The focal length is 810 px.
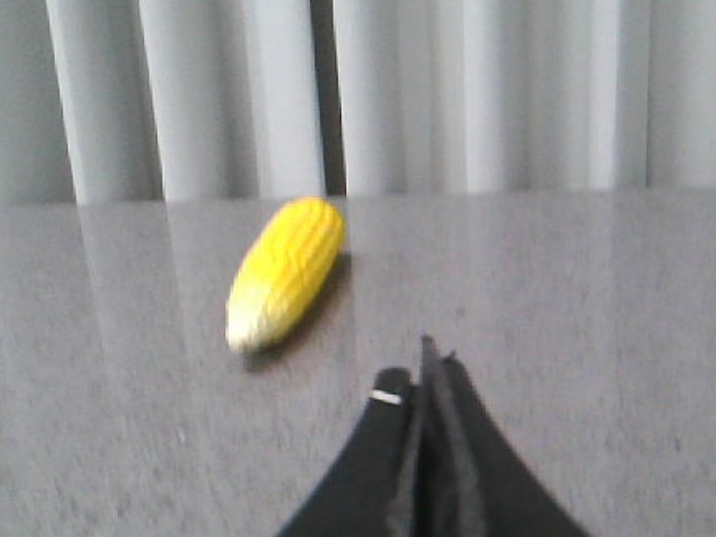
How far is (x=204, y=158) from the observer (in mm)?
784

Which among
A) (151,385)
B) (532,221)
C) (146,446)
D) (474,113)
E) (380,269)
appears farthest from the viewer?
(474,113)

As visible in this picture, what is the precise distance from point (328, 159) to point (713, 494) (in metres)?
0.518

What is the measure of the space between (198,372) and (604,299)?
0.803ft

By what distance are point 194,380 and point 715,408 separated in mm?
256

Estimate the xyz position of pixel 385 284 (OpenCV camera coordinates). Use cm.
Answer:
(1.8, 1.0, 54.6)

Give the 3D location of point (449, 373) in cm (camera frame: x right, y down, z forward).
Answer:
(1.2, 1.4, 11.0)

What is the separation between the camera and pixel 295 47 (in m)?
0.724

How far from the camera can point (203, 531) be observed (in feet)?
1.058

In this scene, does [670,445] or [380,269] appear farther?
[380,269]

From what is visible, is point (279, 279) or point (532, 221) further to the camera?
point (532, 221)

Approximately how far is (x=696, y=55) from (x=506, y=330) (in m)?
0.385

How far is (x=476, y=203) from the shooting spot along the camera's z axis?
0.721 meters

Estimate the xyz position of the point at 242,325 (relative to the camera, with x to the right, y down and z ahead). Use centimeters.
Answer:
(-6.0, 3.0, 43.9)

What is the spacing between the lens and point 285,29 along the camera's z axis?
28.36 inches

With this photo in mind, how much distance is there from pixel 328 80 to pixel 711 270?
38.0 cm

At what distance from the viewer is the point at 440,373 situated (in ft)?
0.360

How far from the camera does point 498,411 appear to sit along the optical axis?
384 millimetres

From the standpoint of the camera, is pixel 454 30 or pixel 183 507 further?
pixel 454 30

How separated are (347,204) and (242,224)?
10.1 cm

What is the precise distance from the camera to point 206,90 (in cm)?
76.5

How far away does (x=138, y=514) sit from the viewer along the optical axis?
0.335 meters

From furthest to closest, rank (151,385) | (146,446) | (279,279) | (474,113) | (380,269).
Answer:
(474,113) > (380,269) > (279,279) > (151,385) > (146,446)
